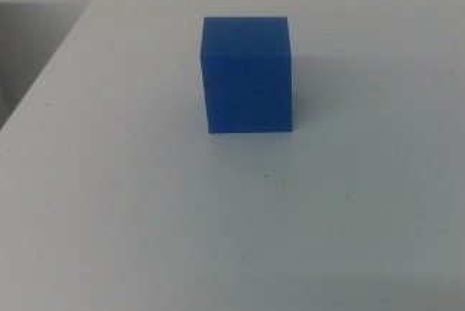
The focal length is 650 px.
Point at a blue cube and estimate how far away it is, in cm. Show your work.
Location: (246, 65)
Edges: (245, 18), (247, 132)
Span in pixels = √((247 − 245)² + (132 − 18)²) = 114 px
True span ≈ 6.8 cm
Depth = focal length × true span ÷ span in pixels = 650 × 6.8 ÷ 114 = 38.8 cm
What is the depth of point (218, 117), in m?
0.39
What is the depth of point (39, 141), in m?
0.38
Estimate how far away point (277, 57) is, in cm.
36.3
